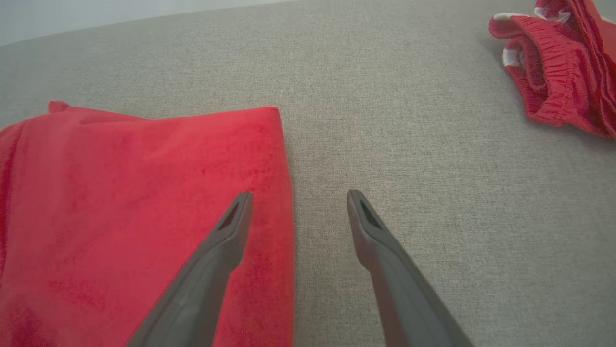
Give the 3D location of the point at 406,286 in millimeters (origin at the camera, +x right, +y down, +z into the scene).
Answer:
(27, 26, 65)

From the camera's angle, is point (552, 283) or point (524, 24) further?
point (524, 24)

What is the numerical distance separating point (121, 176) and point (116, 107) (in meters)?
0.124

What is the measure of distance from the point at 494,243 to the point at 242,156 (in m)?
0.171

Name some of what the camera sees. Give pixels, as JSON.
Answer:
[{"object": "garment", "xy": [145, 217]}]

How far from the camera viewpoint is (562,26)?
0.175m

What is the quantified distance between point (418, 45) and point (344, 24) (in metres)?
0.089

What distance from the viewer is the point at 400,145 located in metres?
0.182

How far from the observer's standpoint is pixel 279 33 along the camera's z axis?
27.0cm

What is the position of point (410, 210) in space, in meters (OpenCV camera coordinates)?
(0.069, 0.013, 0.161)

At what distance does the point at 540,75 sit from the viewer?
0.594 feet

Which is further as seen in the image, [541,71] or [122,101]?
[122,101]

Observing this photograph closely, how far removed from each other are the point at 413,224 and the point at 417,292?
10.3 cm

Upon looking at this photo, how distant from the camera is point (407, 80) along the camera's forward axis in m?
0.213

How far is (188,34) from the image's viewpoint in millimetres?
288

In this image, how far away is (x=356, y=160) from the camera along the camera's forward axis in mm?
179

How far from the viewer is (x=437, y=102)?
199 millimetres

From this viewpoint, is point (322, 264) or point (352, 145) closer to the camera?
point (322, 264)
